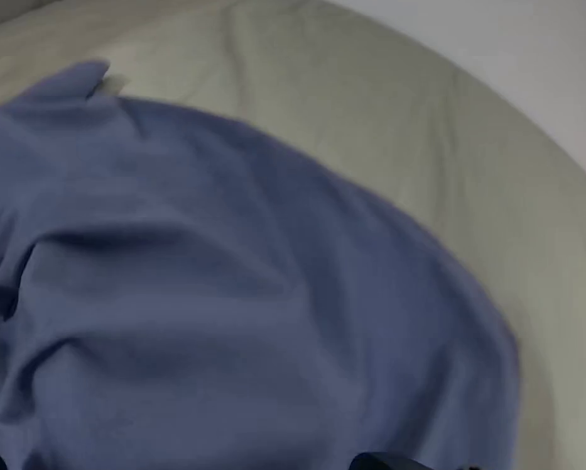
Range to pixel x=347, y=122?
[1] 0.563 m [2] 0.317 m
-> [2]
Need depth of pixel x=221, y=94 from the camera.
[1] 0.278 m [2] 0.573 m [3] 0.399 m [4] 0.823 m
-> [1]
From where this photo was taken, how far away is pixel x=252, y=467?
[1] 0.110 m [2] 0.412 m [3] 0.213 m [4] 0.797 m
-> [1]
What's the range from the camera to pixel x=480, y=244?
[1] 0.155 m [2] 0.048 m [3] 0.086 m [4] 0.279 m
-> [4]
